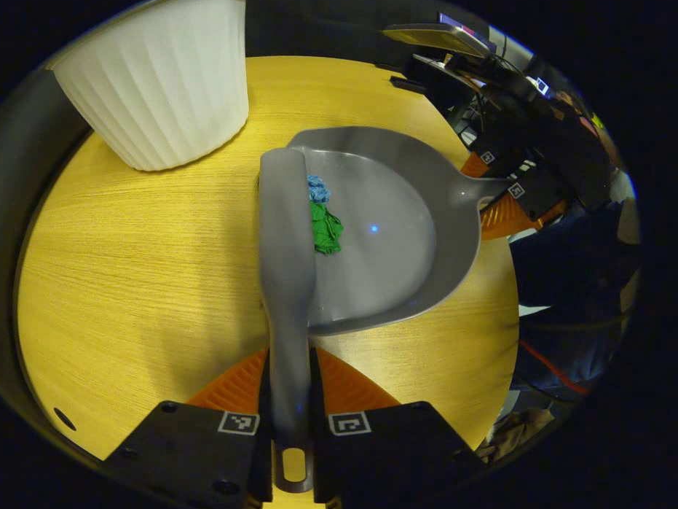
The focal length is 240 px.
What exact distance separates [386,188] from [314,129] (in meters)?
0.100

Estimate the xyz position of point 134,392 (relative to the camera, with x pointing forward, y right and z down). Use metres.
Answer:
(0.098, -0.156, 0.131)

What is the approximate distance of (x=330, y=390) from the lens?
89 mm

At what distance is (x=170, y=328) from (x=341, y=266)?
0.481 feet

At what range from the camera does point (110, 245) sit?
5.58 inches

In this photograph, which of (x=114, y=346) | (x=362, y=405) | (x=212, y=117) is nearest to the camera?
(x=362, y=405)

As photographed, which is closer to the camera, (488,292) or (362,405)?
(362,405)

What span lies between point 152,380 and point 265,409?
0.412 feet

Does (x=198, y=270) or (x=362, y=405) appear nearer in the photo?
(x=362, y=405)

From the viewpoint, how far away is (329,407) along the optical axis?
76 mm

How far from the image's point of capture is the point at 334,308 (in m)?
0.166

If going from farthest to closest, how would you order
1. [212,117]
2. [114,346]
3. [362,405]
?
[212,117], [114,346], [362,405]

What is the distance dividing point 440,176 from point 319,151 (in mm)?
128

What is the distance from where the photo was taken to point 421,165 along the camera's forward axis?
0.215m

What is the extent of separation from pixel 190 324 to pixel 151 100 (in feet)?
0.698

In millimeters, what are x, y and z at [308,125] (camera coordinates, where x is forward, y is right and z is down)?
(258, -31, -189)

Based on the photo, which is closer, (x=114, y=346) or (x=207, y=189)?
(x=114, y=346)

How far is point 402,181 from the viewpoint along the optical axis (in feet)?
0.758

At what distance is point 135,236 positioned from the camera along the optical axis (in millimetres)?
153

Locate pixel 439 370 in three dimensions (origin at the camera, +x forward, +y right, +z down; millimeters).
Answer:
(169, 95, 113)

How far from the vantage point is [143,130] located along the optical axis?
0.121 meters

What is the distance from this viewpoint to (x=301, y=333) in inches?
4.06

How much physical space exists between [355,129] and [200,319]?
9.67 inches
